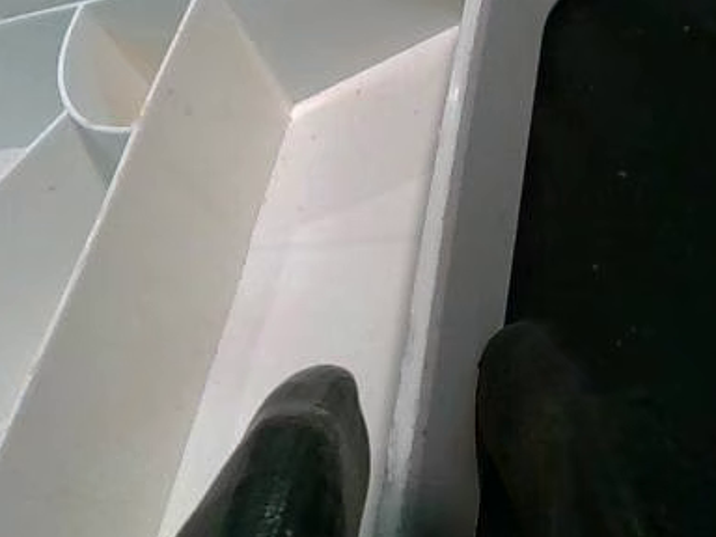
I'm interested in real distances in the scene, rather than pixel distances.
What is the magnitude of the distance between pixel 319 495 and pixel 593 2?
0.130 metres

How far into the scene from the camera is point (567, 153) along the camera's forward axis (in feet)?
0.465

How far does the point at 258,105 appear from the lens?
0.589 feet

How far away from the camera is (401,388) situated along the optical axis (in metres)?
0.090

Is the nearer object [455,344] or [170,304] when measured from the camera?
[455,344]

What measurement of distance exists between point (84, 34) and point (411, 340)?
13.8cm

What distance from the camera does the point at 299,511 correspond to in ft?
0.220

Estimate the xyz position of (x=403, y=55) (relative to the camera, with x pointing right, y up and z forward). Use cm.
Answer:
(1.1, 5.0, 18.0)

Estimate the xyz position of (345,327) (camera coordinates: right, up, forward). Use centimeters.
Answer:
(-0.2, -1.1, 14.2)

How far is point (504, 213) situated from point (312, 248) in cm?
5.1

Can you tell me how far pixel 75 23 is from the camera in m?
0.186

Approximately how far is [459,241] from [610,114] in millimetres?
60

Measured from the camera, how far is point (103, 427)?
4.81 inches

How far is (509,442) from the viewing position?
0.278 ft

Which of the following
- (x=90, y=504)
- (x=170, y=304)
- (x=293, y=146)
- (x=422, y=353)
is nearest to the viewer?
(x=422, y=353)

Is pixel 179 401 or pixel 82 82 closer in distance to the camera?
pixel 179 401

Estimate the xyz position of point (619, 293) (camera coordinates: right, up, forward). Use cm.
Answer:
(4.2, -0.4, 12.1)

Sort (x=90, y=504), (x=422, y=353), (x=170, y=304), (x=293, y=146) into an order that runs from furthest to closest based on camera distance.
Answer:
(x=293, y=146)
(x=170, y=304)
(x=90, y=504)
(x=422, y=353)

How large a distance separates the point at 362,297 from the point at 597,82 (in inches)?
2.45

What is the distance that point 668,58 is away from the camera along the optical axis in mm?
146

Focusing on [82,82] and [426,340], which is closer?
[426,340]

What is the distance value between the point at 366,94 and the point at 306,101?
1.7cm

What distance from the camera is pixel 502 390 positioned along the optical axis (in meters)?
0.089
